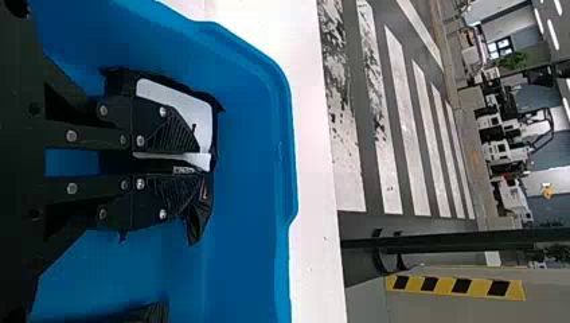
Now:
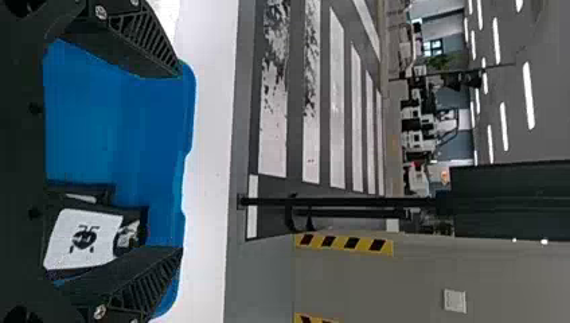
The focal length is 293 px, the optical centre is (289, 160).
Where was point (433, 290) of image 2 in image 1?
out of view
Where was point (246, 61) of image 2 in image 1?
hidden
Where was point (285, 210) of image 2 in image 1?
[373, 252]
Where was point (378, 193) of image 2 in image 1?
[468, 216]
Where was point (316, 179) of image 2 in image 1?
[399, 209]
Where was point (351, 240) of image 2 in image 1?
[460, 282]
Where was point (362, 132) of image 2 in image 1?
[438, 150]
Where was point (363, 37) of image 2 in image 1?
[422, 49]
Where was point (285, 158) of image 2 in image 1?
[362, 189]
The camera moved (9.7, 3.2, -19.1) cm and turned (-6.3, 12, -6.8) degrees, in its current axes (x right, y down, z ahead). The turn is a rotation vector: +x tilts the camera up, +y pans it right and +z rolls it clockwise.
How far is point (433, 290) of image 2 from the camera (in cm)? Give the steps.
Same point in image 1: out of view, so can't triangulate
Depth by eye: about 193.2 cm
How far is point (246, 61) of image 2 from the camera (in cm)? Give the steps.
Same point in image 1: hidden, so can't triangulate
Depth by eye: about 198.3 cm
